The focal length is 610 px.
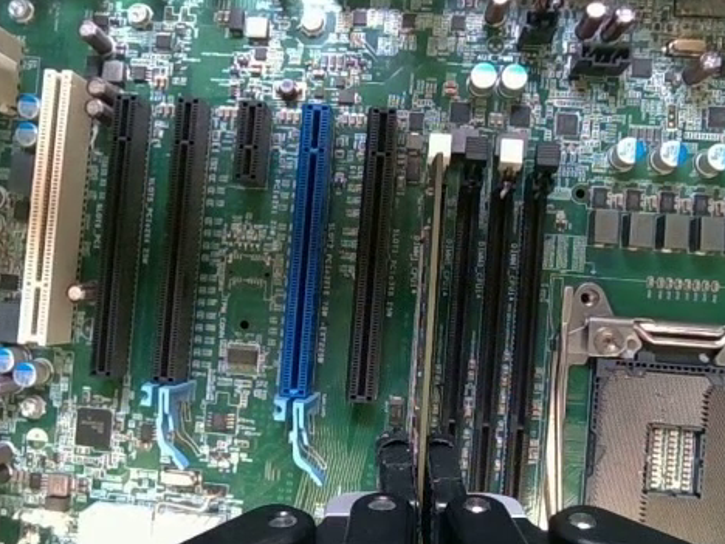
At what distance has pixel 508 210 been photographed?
187 millimetres

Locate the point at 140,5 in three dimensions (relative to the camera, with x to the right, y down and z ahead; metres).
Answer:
(-0.074, -0.089, 0.204)

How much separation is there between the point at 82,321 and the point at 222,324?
47 mm

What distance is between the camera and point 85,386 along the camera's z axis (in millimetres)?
199

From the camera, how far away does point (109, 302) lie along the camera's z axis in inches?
7.54

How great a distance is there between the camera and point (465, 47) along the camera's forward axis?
195 mm

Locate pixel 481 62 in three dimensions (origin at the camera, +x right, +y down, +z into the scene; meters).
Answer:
(0.036, -0.064, 0.187)

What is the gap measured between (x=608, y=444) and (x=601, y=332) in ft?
0.111

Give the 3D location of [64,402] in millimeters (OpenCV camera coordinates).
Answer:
(-98, 43, 199)

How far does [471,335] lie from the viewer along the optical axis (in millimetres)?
188

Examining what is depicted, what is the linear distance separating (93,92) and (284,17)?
0.214 ft

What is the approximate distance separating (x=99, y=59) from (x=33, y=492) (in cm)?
14.5

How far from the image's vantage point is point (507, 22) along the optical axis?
19.5 cm

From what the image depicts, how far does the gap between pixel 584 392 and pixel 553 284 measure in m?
0.034

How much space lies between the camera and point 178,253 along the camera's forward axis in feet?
0.636

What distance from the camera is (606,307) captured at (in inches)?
7.32

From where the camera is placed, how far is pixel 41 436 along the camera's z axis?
0.199 meters

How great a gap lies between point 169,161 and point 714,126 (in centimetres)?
17.3
